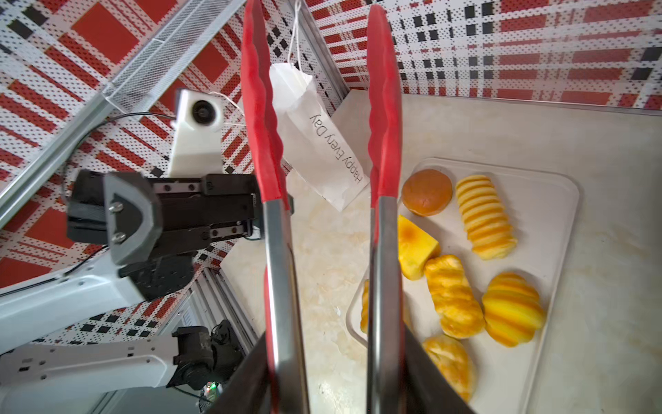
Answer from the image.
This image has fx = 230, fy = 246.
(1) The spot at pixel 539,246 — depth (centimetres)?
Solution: 36.2 centimetres
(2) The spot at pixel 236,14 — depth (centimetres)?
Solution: 58.1 centimetres
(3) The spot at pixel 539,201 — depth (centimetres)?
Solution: 39.0 centimetres
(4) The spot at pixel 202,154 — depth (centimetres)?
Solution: 23.9 centimetres
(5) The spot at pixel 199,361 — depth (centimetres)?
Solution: 41.2 centimetres
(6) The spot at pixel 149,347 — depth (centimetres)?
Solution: 37.9 centimetres
